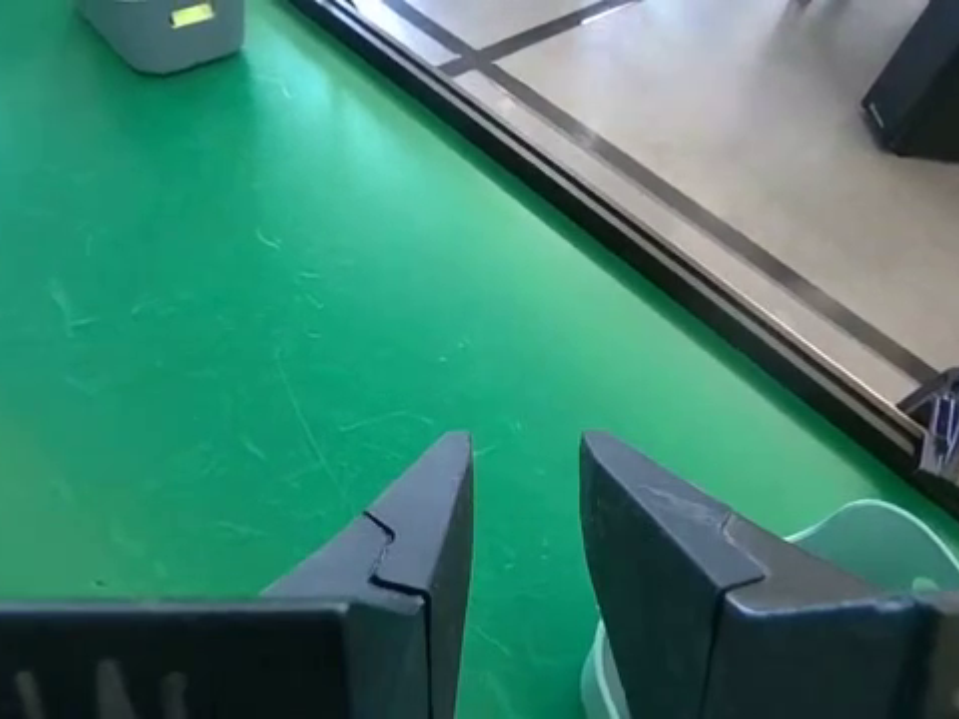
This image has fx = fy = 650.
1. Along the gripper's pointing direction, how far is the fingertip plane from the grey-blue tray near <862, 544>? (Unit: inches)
Approximately 5.4 inches
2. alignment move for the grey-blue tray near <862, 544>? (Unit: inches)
Right 6.3 inches and down 4.8 inches
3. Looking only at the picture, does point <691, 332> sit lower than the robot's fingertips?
No
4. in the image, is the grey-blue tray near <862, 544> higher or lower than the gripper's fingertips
Lower
